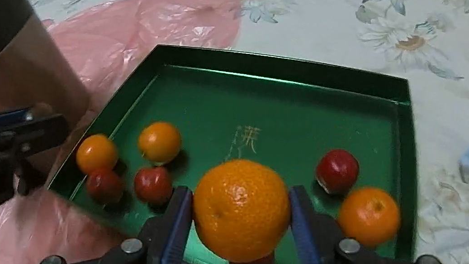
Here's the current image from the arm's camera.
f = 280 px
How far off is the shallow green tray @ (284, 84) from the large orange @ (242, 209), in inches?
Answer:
My estimate is 8.7 in.
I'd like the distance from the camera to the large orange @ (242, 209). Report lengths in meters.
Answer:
It's about 0.099 m away.
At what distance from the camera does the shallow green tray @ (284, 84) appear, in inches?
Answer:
Depth: 11.9 in.
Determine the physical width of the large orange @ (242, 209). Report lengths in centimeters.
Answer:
I'd estimate 4.0 cm.
